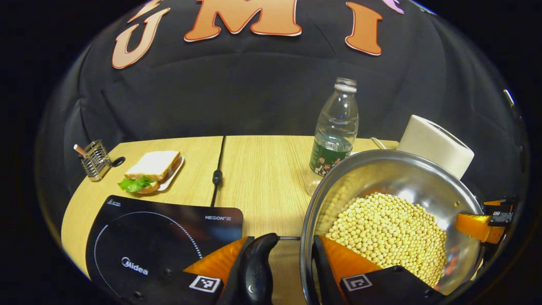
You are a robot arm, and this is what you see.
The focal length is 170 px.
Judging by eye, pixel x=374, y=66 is 14.7 inches from the camera.
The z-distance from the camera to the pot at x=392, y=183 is 8.1 inches.
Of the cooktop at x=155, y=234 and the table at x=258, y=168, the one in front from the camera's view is the cooktop.
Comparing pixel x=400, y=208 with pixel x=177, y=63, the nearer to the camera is pixel x=400, y=208.
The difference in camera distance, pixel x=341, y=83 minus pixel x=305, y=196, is -3.9 inches.
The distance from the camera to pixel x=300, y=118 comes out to 20.0 inches.
